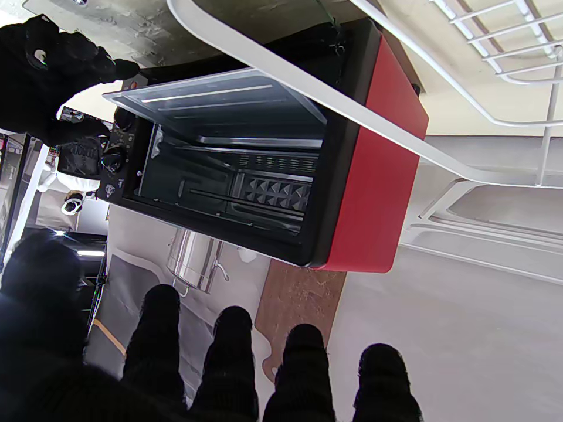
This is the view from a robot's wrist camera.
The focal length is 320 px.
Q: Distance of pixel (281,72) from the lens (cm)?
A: Estimated at 14.9 centimetres.
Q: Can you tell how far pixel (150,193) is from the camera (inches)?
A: That's 14.9 inches.
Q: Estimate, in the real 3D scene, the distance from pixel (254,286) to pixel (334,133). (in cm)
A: Around 45.7 centimetres, point to point.
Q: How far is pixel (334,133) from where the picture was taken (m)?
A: Estimated at 0.219 metres.
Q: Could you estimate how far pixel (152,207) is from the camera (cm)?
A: Estimated at 31.7 centimetres.
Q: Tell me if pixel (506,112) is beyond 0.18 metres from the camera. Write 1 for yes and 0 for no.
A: 1
